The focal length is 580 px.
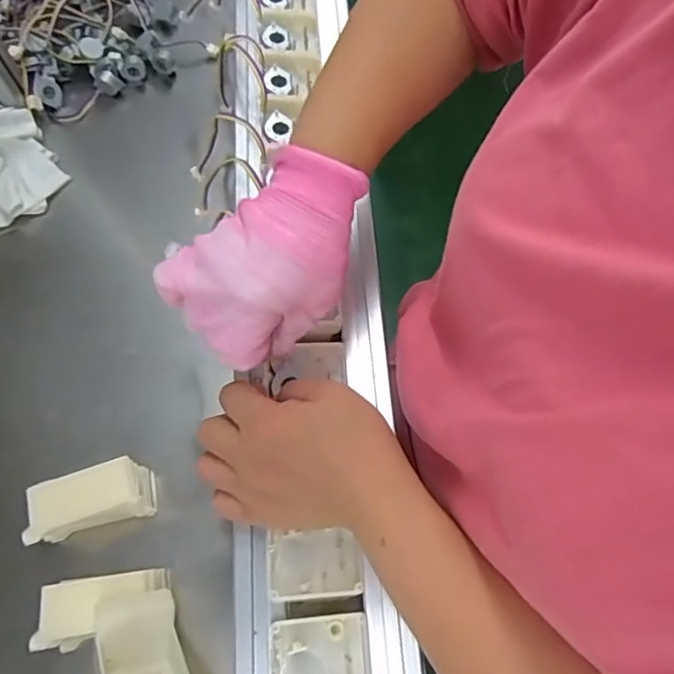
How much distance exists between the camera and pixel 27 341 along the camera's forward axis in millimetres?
607

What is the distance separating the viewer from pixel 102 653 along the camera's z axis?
0.40 meters

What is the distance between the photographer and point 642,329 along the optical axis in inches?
7.55

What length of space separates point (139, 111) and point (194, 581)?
20.78 inches

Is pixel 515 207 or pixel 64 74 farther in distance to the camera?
pixel 64 74

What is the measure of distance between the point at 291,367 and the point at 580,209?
21.8 centimetres

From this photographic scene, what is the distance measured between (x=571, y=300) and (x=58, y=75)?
26.29 inches

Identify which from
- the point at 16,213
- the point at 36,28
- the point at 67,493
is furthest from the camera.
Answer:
the point at 36,28

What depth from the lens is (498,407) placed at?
0.823ft

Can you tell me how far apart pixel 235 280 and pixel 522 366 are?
155 mm

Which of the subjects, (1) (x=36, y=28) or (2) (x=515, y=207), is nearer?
(2) (x=515, y=207)

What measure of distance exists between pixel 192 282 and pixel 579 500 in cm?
22.5

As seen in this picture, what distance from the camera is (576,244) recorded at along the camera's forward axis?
8.53 inches

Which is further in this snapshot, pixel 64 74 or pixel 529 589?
pixel 64 74

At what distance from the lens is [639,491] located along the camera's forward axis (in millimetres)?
182

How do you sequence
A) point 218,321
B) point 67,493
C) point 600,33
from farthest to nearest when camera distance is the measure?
point 67,493 → point 218,321 → point 600,33

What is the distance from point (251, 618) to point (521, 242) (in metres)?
0.26

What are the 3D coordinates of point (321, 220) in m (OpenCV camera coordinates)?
(-0.008, -0.063, 0.314)

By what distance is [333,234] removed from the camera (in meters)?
0.32

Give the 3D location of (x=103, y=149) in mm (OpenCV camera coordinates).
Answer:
(-270, -219, 691)

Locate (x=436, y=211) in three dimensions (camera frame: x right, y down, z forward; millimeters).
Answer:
(257, -320, 1456)

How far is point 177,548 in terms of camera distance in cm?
47.8

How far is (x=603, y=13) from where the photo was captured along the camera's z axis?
222mm
